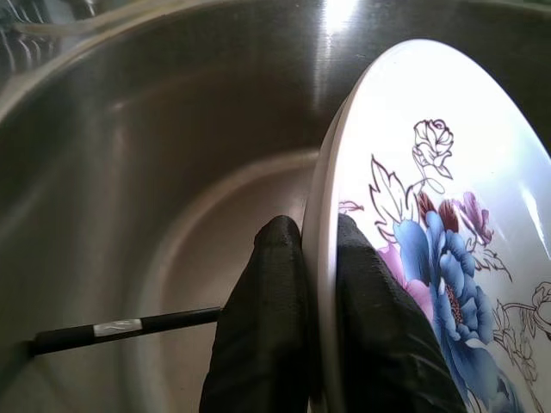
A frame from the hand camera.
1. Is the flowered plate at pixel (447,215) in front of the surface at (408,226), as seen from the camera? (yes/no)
No.
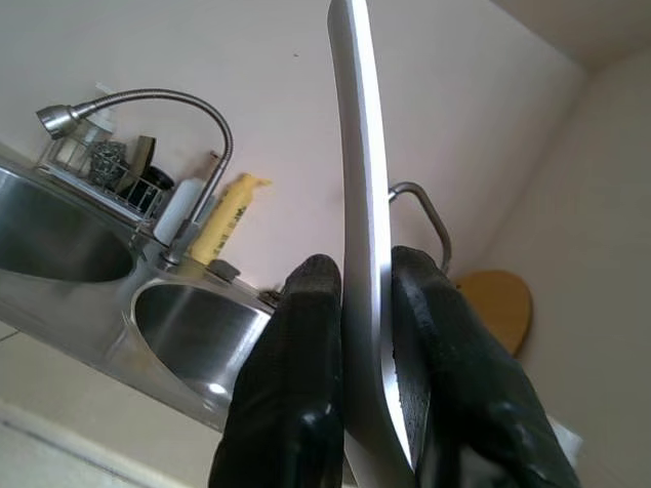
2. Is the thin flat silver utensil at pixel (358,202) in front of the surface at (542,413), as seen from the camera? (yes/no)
No.
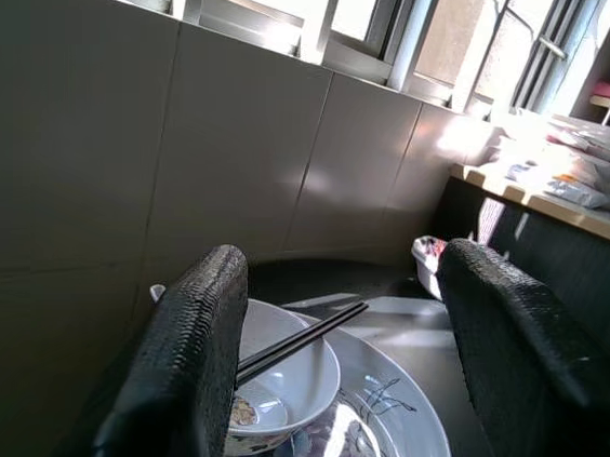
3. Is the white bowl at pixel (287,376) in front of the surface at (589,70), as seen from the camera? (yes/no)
Yes.
